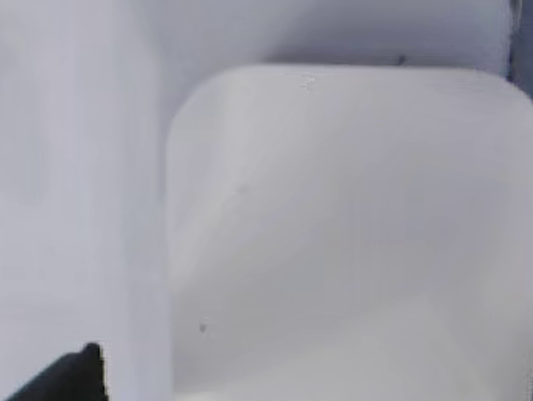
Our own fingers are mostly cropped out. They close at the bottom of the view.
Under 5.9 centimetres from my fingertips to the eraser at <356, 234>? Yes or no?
yes
